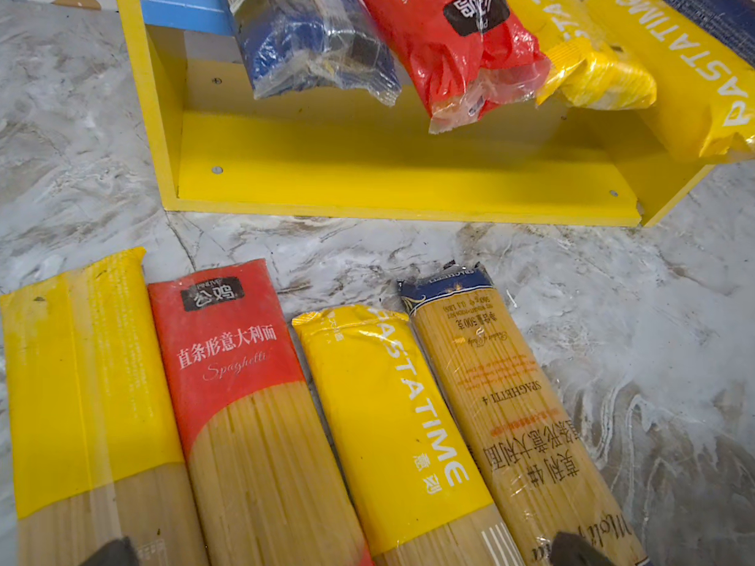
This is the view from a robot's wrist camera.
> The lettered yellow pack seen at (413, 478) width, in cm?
7.7 cm.
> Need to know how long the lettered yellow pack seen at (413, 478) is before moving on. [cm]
14.3 cm.
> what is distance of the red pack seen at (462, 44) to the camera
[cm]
21.4 cm.
